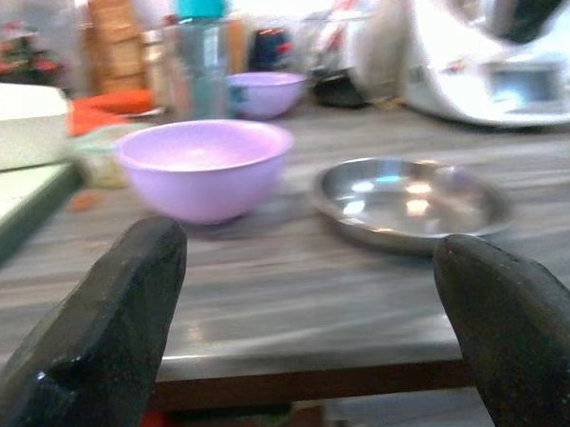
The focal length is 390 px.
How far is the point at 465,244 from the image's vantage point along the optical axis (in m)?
0.092

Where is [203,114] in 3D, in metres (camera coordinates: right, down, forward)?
(-0.102, -0.124, 0.485)

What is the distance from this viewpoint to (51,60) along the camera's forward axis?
639 mm

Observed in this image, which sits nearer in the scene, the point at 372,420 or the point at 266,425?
the point at 372,420

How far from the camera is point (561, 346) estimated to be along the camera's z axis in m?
0.060

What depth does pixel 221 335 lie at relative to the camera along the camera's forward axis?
0.684 ft

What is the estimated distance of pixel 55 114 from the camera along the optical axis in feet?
1.249

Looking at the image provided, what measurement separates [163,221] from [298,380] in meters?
0.151

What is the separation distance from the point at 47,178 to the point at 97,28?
40.8 centimetres

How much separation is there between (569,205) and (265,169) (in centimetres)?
27.8

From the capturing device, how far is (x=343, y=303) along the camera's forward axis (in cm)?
23.2

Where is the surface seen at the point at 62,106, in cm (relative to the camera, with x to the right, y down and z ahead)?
(-23.6, -11.4, 40.8)

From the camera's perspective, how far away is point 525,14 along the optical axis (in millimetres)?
568

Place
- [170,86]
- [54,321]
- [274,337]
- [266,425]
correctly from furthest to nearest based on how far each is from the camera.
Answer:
[266,425] → [170,86] → [274,337] → [54,321]

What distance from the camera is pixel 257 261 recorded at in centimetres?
27.1

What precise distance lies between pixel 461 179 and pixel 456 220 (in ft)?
0.140

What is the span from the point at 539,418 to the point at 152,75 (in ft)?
2.420

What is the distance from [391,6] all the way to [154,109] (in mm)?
486

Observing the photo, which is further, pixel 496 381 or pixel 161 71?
pixel 161 71

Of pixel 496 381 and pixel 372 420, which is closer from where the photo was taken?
pixel 496 381

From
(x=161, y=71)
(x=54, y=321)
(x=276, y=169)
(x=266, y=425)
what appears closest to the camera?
(x=54, y=321)

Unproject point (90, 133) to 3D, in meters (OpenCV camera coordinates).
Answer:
(-0.206, -0.085, 0.409)

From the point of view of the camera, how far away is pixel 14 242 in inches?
11.29
